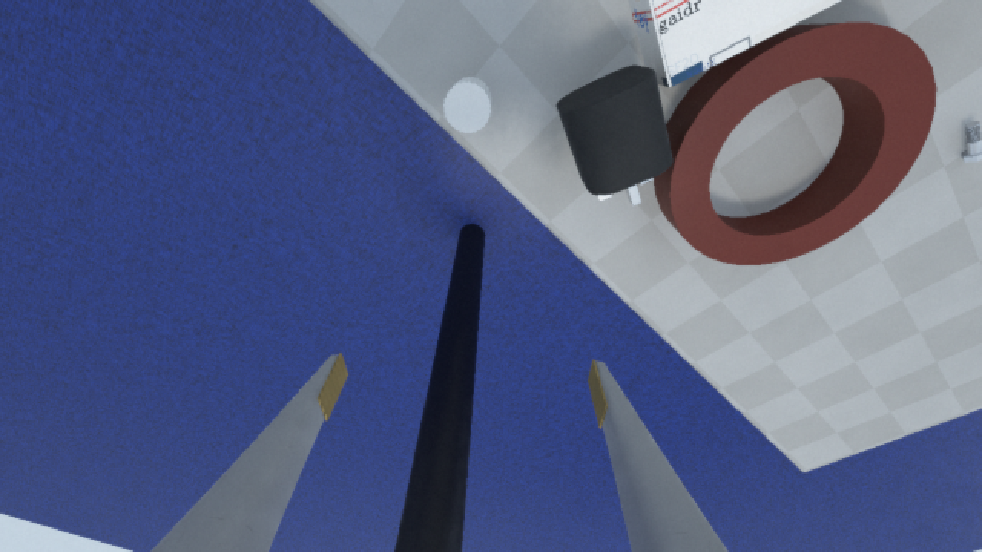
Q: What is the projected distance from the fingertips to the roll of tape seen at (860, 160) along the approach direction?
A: About 0.10 m.
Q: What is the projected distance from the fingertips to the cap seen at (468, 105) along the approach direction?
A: About 0.09 m.
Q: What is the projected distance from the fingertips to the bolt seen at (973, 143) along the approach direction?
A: About 0.11 m.
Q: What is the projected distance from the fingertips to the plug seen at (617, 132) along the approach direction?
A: About 0.07 m.
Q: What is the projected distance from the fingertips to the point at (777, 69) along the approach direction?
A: About 0.09 m.
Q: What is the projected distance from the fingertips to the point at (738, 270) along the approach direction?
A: About 0.11 m.
